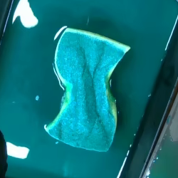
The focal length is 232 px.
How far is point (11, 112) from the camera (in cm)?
25.1
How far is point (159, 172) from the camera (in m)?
0.281
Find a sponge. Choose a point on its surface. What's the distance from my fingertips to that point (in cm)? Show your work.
Where the fingertips would meet: pixel (120, 141), depth ≈ 9.5 cm
Sponge: pixel (84, 98), depth ≈ 22.8 cm
Forward = object depth − fingertip depth = 22.8 − 9.5 = 13.3 cm
Right of the fingertips ≈ -3.7 cm
Down from the fingertips ≈ 0.4 cm
Distance = √(forward² + right² + down²) = √(13.3² + (-3.7)² + 0.4²) = 13.8 cm
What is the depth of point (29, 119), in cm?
25.4
